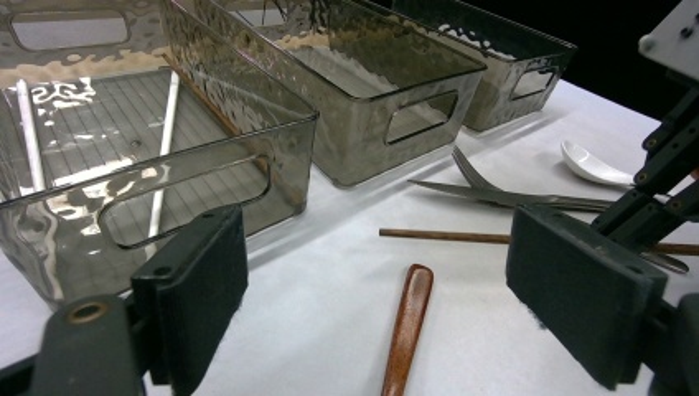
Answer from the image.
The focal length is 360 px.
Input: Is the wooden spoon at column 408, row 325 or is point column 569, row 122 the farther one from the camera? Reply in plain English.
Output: I'd go with point column 569, row 122.
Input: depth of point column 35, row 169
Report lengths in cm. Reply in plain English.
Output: I'd say 23.7 centimeters.
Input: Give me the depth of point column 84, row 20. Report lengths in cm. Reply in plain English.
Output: Approximately 31.6 centimeters.
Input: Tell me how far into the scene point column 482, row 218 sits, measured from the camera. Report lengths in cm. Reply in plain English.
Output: Roughly 27.4 centimeters.
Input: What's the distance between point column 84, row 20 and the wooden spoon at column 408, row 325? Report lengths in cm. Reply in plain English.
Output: 37.2 centimeters or so.
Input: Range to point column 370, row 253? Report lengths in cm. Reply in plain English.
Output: Estimated at 23.3 centimeters.
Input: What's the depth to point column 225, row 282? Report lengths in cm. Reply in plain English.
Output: Approximately 8.0 centimeters.
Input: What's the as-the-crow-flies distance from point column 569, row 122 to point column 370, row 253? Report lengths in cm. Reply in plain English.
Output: I'd say 33.9 centimeters.
